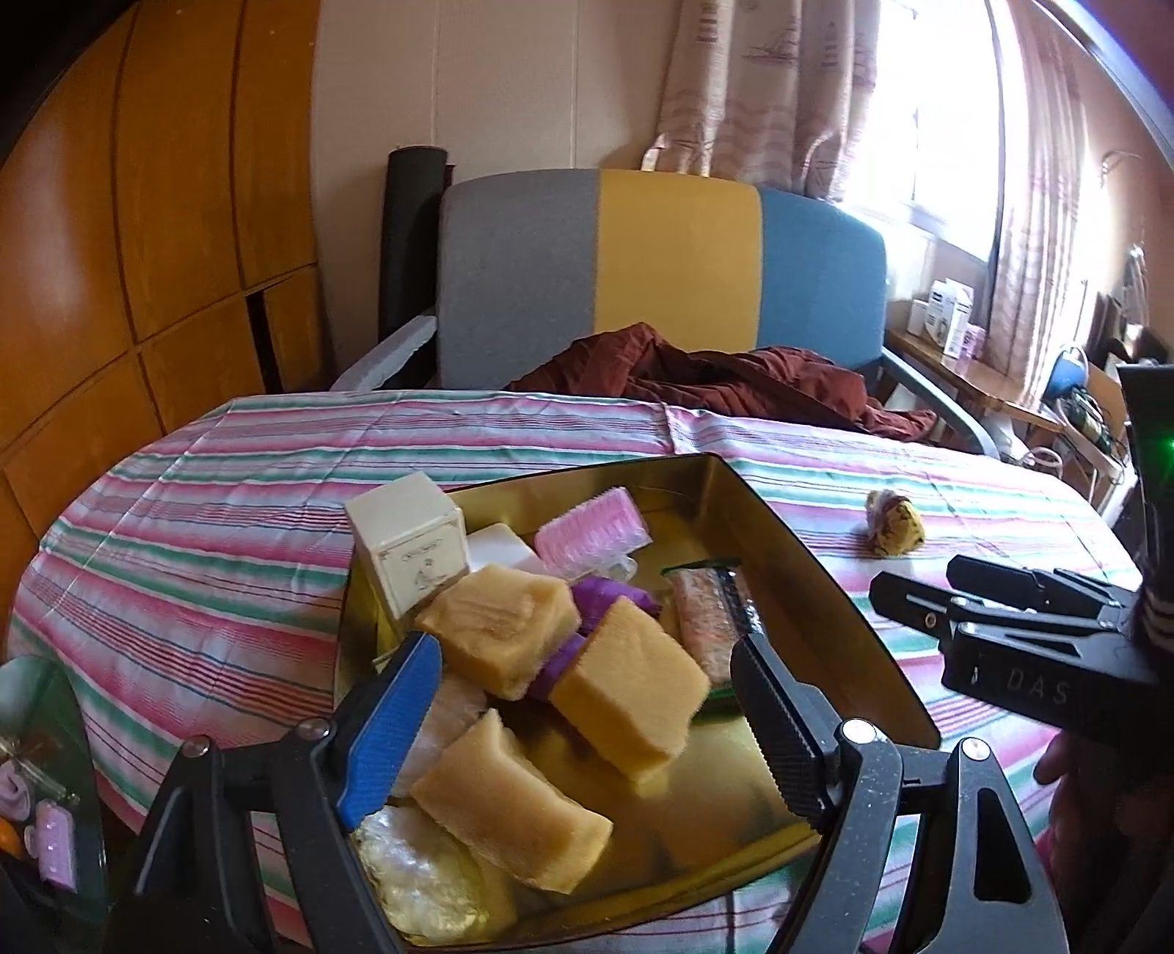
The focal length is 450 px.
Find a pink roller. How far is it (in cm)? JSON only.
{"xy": [593, 538], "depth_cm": 27.6}
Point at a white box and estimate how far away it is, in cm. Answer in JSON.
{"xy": [405, 525], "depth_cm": 20.9}
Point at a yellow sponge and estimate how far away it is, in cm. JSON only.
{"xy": [633, 690], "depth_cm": 18.7}
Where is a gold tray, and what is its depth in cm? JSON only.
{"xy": [703, 829], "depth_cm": 17.8}
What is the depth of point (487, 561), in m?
0.30
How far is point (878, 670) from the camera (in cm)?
20.2
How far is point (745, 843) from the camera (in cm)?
17.0
